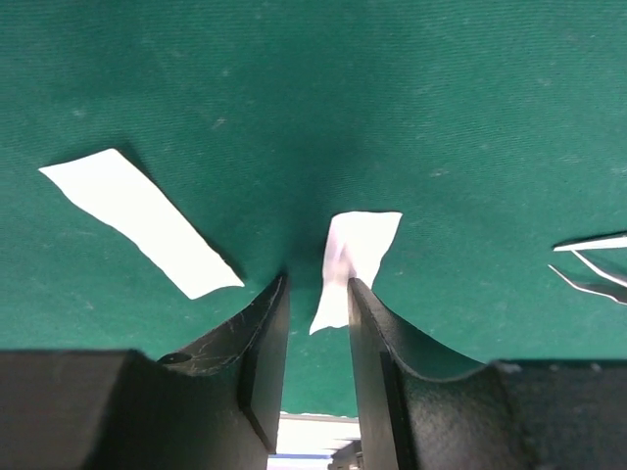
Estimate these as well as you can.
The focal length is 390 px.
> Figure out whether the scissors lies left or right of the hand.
right
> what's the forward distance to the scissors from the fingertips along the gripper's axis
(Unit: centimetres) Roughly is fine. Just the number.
1
